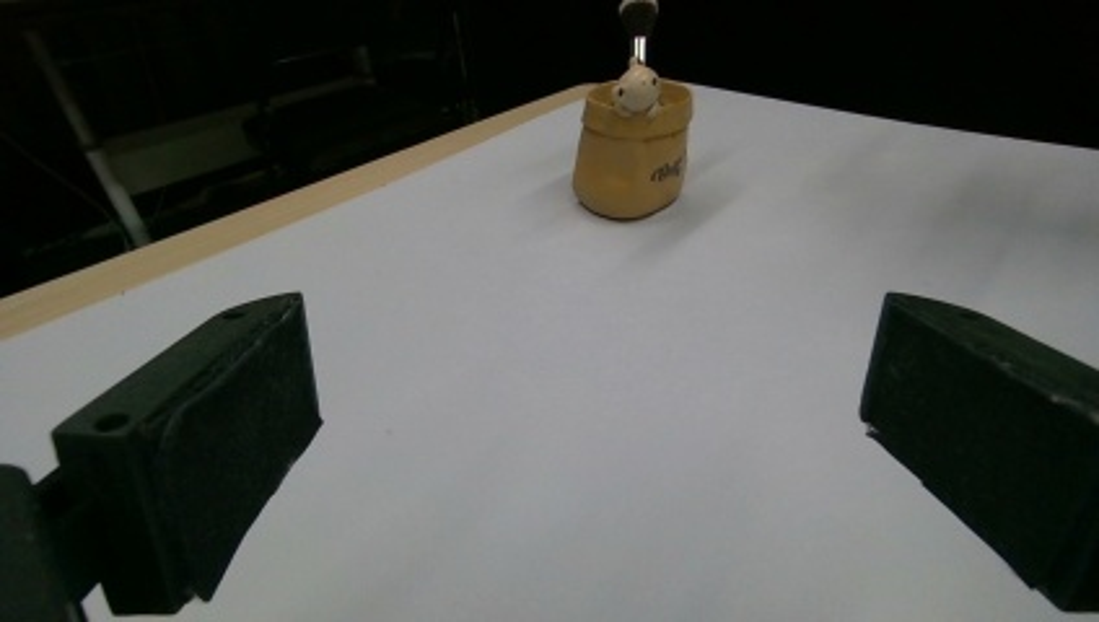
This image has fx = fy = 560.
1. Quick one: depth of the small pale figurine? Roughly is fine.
0.34 m
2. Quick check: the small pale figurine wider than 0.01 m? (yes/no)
Yes
